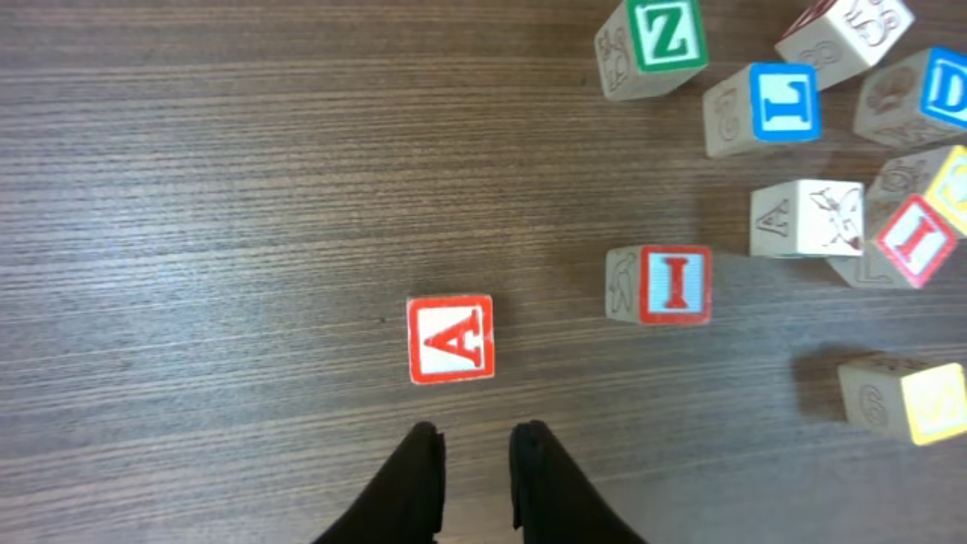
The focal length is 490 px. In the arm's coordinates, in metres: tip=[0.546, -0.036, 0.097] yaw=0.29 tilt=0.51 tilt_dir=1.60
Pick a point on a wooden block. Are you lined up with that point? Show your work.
Wooden block: pixel (809, 219)
Spot straight below the gripper: (451, 377)
Offset right in the image ≈ 0.143 m
Offset up in the image ≈ 0.060 m
Image right, in the arm's axes = (cos(yaw), sin(yaw)) = (cos(0.29), sin(0.29)) = (0.958, 0.286)
Image up, in the arm's axes = (-sin(yaw), cos(yaw)) = (-0.286, 0.958)
Move = offset right × image right + offset up × image up = 0.143 × (0.958, 0.286) + 0.060 × (-0.286, 0.958) = (0.120, 0.098) m
Target = tip + move = (0.546, -0.036) + (0.120, 0.098) = (0.666, 0.062) m
Distance to move = √(0.120² + 0.098²) = 0.155 m
Lined up (within 0.02 m)? 0.155 ≥ 0.02, so no
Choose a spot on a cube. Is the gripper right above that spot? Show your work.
Cube: pixel (451, 339)
Spot straight below the gripper: (451, 377)
Offset right in the image ≈ 0.000 m
Offset up in the image ≈ 0.014 m
Image right, in the arm's axes = (cos(yaw), sin(yaw)) = (cos(0.29), sin(0.29)) = (0.958, 0.286)
Image up, in the arm's axes = (-sin(yaw), cos(yaw)) = (-0.286, 0.958)
Move = offset right × image right + offset up × image up = 0.000 × (0.958, 0.286) + 0.014 × (-0.286, 0.958) = (-0.004, 0.013) m
Target = tip + move = (0.546, -0.036) + (-0.004, 0.013) = (0.542, -0.023) m
Distance to move = √((-0.004)² + 0.013²) = 0.014 m
Lined up (within 0.02 m)? 0.014 < 0.02, so yes
